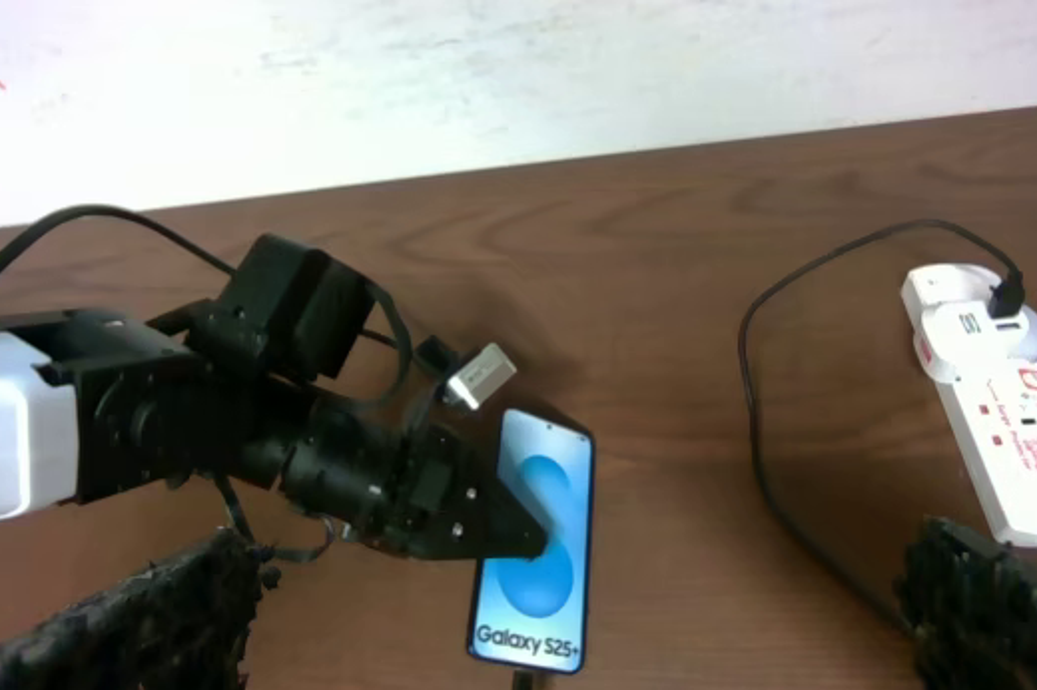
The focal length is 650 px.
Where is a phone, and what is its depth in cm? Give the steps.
Position in the image: (529, 589)
Opposite edges: (523, 667), (557, 426)
Apparent size = sqrt((557 - 523)^2 + (667 - 426)^2) = 243 px
Actual size: about 14.1 cm
Depth = focal length * actual size / apparent size = 650 * 14.1 / 243 = 37.7 cm
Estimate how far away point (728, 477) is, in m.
0.440
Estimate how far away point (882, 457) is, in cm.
42.7
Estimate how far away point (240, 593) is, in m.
0.089
